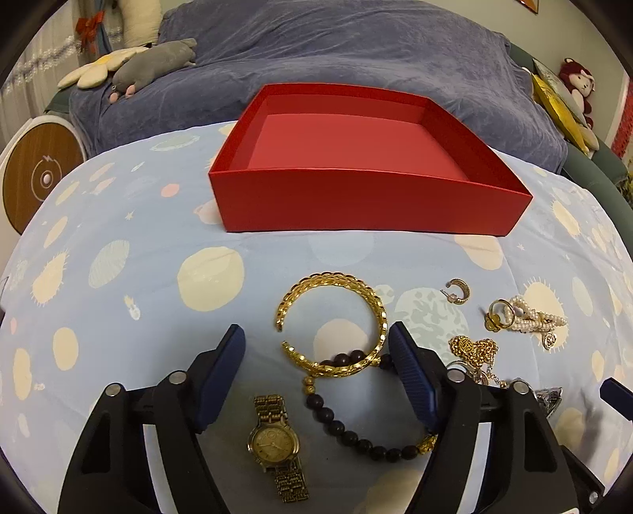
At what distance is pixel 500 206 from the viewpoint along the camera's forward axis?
5.80 inches

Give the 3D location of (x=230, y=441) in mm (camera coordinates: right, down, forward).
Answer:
(-41, 83, 89)

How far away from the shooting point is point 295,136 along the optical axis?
254 millimetres

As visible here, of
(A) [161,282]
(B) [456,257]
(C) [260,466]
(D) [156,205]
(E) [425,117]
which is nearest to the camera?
(C) [260,466]

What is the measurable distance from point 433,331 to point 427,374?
0.059 metres

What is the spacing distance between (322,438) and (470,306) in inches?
4.70

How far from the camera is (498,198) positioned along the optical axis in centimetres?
14.1

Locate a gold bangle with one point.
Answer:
(335, 324)

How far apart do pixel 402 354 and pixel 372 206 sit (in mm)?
93

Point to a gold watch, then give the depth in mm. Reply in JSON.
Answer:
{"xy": [275, 438], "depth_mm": 85}

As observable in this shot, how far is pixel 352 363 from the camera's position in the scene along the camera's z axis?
0.113 metres

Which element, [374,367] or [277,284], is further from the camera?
[277,284]

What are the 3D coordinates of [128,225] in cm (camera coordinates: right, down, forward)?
(-16.7, -3.5, 16.7)

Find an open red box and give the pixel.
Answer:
(364,169)

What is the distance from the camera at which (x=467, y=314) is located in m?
0.133

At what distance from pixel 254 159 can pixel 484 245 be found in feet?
0.738

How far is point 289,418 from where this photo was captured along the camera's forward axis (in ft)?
0.324

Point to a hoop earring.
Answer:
[457,291]

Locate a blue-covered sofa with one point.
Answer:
(356, 51)

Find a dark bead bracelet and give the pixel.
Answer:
(356, 430)

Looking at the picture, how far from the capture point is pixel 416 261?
0.155 m

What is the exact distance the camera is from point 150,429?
0.275 ft

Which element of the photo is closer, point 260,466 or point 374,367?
point 260,466
